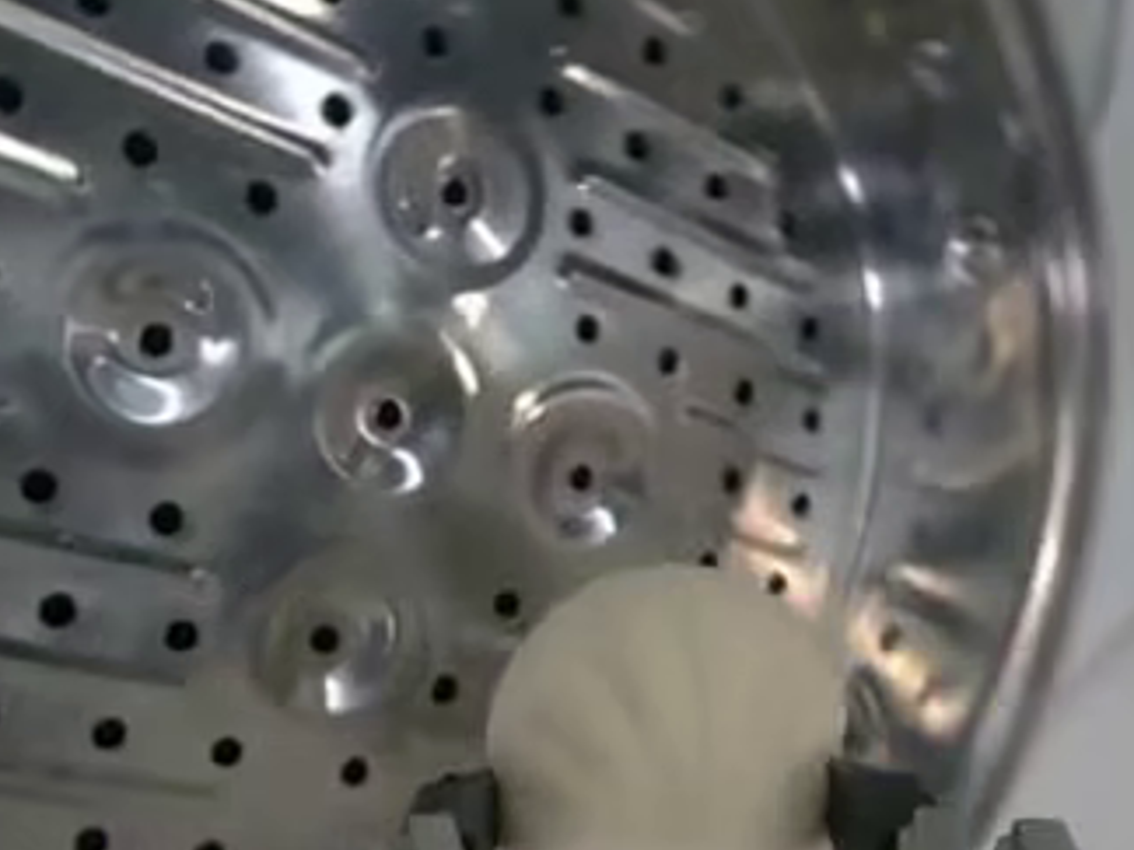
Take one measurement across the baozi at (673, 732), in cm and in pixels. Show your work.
True span ≈ 7.1 cm
Edges: (488, 732), (841, 732)
Span in the image = 841 - 488 = 353 px
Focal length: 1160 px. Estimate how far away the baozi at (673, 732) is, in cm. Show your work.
Distance = focal length × true span / span in the image = 1160 × 7.1 / 353 = 23.3 cm
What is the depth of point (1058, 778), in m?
0.562
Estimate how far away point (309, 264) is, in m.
0.245
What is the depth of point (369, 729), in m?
0.262
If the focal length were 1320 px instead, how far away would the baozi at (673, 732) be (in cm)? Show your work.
Distance = focal length × true span / span in the image = 1320 × 7.1 / 353 = 26.5 cm
